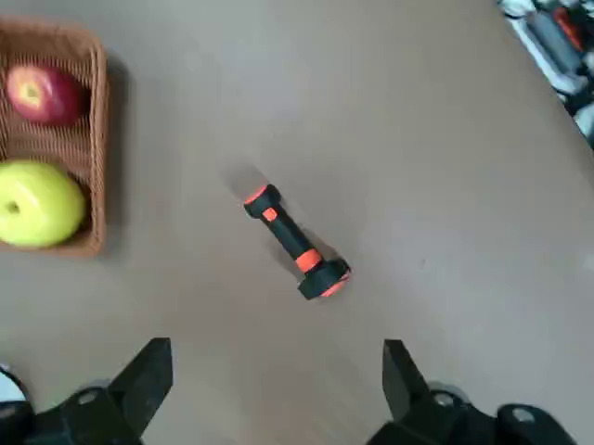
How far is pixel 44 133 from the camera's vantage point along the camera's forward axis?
50.1cm

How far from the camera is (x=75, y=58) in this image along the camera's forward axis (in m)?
0.482

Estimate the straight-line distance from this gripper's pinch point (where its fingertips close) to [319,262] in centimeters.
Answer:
35.4

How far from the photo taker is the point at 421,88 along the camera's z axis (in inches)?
20.05

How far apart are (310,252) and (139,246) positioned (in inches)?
10.34

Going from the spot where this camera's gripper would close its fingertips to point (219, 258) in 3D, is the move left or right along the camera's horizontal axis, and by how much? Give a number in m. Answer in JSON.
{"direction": "left", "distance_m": 0.113}

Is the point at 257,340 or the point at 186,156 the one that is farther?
the point at 257,340

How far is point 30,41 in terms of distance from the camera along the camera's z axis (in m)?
0.461

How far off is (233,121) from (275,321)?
12.30 inches

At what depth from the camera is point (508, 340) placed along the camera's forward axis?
59.1 cm

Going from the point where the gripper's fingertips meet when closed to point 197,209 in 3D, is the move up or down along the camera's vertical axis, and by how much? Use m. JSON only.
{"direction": "up", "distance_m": 0.078}

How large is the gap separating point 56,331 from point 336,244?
468mm

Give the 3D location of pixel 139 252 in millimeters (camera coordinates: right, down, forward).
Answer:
(-243, 38, 548)

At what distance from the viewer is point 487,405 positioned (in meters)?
0.613

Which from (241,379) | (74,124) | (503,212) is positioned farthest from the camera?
(241,379)

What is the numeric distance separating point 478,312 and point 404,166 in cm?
27.1

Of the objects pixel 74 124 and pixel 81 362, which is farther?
pixel 81 362

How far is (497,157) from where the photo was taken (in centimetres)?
53.2

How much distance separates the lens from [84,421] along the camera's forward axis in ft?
0.283

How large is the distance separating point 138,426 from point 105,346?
553 millimetres

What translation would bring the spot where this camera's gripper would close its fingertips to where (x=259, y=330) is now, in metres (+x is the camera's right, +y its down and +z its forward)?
(-0.055, 0.115, 0.422)

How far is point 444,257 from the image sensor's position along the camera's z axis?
1.840 feet

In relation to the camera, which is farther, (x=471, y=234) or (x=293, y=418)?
(x=293, y=418)

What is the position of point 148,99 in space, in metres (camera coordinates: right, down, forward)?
(-0.212, -0.180, 0.503)

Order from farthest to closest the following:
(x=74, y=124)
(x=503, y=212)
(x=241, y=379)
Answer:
(x=241, y=379)
(x=503, y=212)
(x=74, y=124)

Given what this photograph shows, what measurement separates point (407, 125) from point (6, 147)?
573mm

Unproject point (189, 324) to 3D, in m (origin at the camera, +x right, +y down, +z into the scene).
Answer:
(-0.174, 0.154, 0.574)
